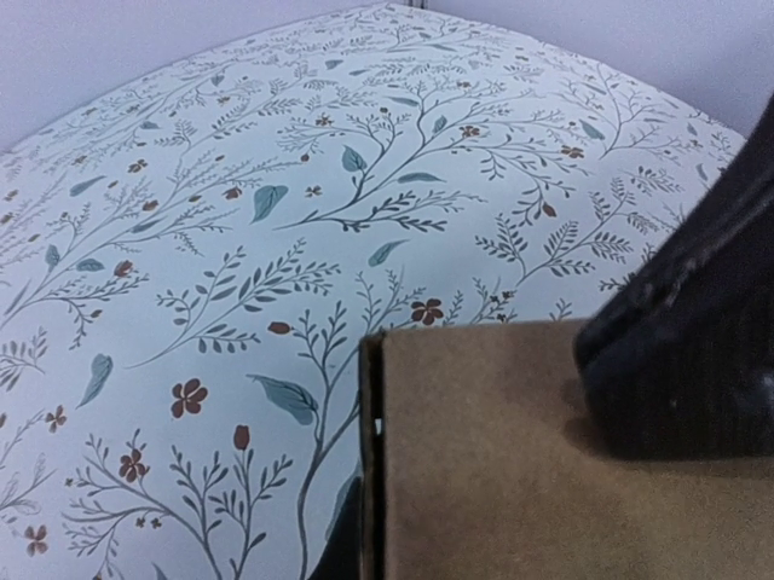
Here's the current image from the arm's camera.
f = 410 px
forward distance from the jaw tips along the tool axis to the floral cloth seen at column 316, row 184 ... 17.4 cm
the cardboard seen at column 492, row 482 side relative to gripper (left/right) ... right
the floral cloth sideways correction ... left 4.0 cm
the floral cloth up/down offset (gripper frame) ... up 4.2 cm
